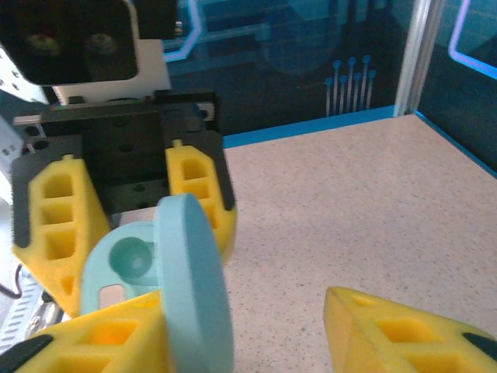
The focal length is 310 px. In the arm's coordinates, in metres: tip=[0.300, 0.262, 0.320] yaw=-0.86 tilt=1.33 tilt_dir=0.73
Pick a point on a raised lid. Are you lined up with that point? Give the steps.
Raised lid: pixel (194, 287)
Where the gripper would land if lowered straight down: below the image
Error right in the image: about -0.012 m
Error up in the image: about -0.008 m (as if seen from straight overhead; perspective puts the point's pixel above the landing spot)
Image right, in the arm's axes = (cos(yaw), sin(yaw)) = (cos(-0.86), sin(-0.86)) = (0.652, -0.758)
Image up, in the arm's axes = (-sin(yaw), cos(yaw)) = (0.758, 0.652)
Move = error right * image right + error up * image up = -0.012 * (0.652, -0.758) + (-0.008) * (0.758, 0.652) = (-0.014, 0.004) m
New position = tip + move = (0.300, 0.262) + (-0.014, 0.004) = (0.286, 0.266) m
Length of the move = sqrt((-0.014)^2 + 0.004^2) = 0.015 m
Lined up (within 0.02 m)? 0.015 < 0.02, so yes
